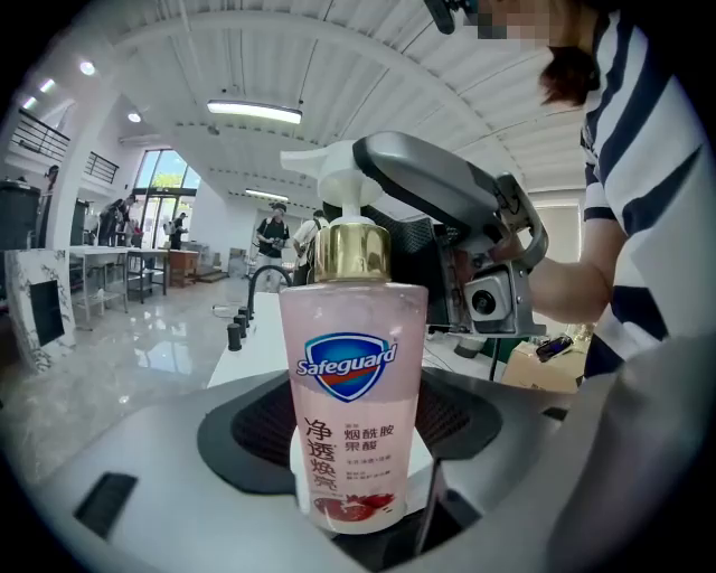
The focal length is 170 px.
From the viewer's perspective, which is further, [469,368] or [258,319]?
[469,368]

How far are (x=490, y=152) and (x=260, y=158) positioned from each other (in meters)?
4.04

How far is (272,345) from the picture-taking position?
1.921 ft

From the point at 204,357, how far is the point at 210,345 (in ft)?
0.76

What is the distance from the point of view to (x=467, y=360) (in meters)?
1.87

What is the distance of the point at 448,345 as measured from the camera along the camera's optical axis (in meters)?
2.33

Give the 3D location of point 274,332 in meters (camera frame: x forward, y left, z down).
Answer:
(0.693, 0.356, 0.213)

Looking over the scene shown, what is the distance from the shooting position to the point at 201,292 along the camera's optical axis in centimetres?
263.9

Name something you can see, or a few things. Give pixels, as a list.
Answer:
- pink Safeguard pump bottle (355,392)

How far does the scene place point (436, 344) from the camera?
2.35 m

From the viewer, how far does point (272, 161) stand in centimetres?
284.6

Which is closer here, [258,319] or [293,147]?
[258,319]

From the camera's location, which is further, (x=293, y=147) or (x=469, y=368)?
(x=293, y=147)

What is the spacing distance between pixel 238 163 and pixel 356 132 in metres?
2.82

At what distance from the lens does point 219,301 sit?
8.041ft

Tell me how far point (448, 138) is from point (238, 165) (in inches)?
162.17

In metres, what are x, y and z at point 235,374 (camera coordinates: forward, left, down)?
(0.377, 0.330, 0.248)

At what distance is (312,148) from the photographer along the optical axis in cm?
232.4
